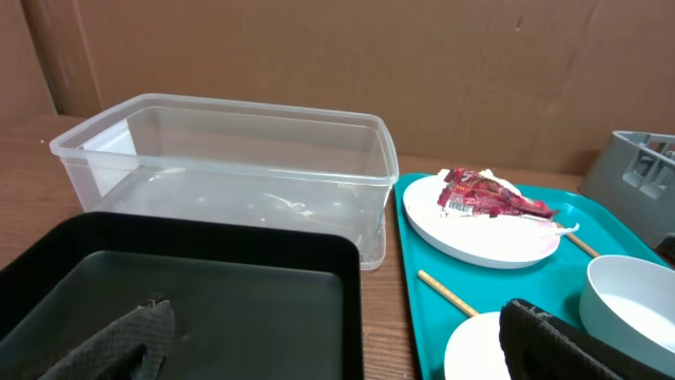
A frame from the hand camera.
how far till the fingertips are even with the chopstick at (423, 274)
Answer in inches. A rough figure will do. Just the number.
8
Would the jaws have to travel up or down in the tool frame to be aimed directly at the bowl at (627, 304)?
down
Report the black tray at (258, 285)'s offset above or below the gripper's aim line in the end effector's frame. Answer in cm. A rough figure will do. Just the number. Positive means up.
-15
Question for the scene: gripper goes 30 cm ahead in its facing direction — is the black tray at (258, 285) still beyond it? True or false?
False
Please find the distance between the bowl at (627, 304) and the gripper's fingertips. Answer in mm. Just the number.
374
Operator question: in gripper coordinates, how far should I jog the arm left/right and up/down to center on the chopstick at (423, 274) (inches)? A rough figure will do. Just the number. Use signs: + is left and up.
(-3, -6)
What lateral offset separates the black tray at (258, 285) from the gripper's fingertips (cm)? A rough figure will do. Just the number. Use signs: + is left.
7
